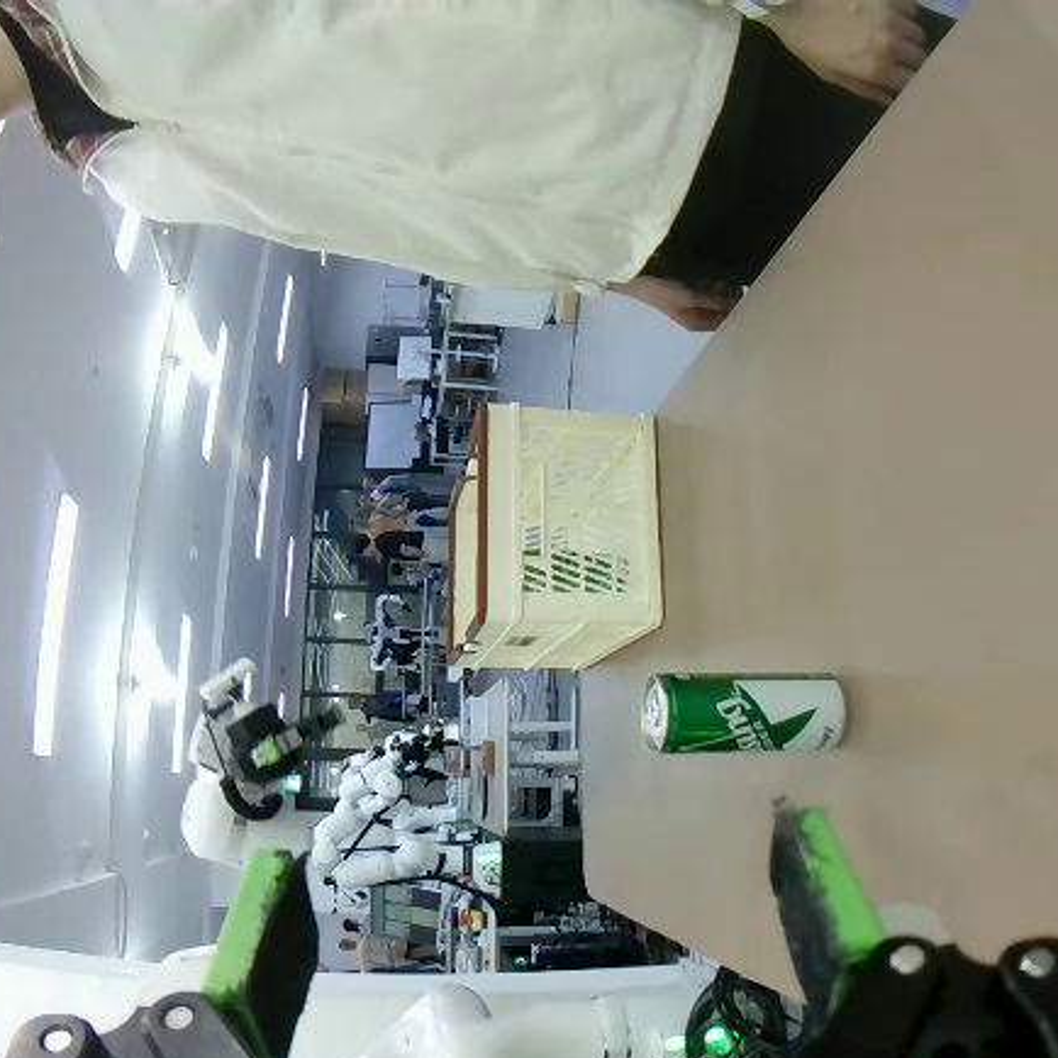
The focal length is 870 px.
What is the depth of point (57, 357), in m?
2.771
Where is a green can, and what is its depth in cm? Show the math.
Pixel: (739, 710)
Edge pixels: (639, 714), (847, 714)
Size in pixels = 847 - 639 = 208 px
Physical size ≈ 14.3 cm
Distance from the camera = focal length × physical size / size in pixels = 870 × 14.3 / 208 = 59.8 cm
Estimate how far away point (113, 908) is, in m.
3.327
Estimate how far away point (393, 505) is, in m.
4.861
